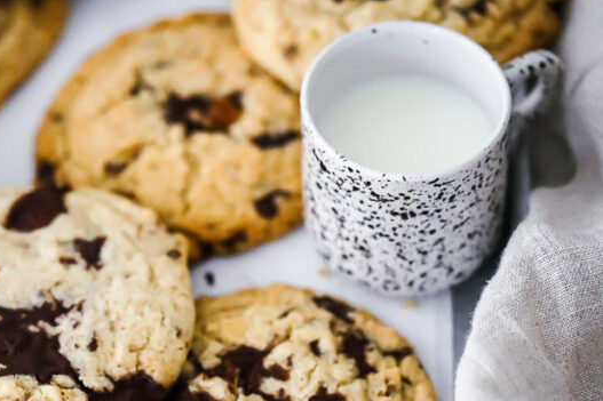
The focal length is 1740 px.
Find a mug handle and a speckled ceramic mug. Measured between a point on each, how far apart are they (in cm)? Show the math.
Mug handle: pixel (533, 81), depth ~ 51.0 cm
Speckled ceramic mug: pixel (415, 206), depth ~ 47.0 cm
Difference across the image ~ 5.6 cm
Depth difference = 51.0 - 47.0 = 4.0 cm
Distance = sqrt(difference across the image**2 + depth difference**2) = sqrt(5.6**2 + 4.0**2) = 6.9 cm
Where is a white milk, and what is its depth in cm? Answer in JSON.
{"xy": [405, 125], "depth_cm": 49.2}
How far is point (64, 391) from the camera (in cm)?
46.6
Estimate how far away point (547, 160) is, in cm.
52.7
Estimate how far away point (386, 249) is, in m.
0.491
